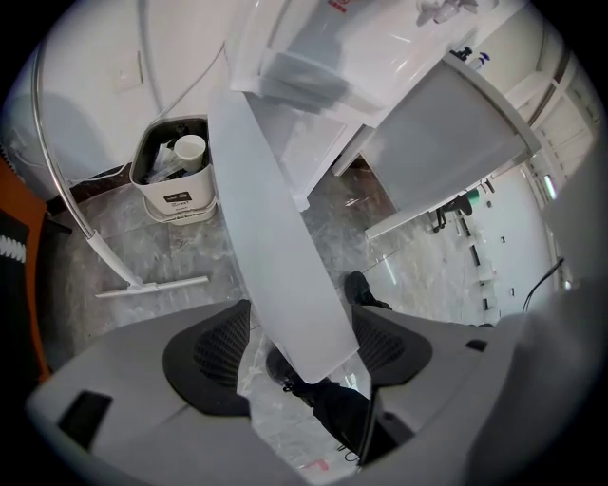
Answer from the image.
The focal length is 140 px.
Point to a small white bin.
(x=176, y=180)
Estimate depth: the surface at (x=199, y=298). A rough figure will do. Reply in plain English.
Around 33 cm.
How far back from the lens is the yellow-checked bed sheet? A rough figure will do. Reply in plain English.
I don't see a yellow-checked bed sheet.
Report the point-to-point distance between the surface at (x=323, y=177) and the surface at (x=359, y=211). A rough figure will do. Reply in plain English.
27 cm
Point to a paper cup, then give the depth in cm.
(x=190, y=149), 25 cm
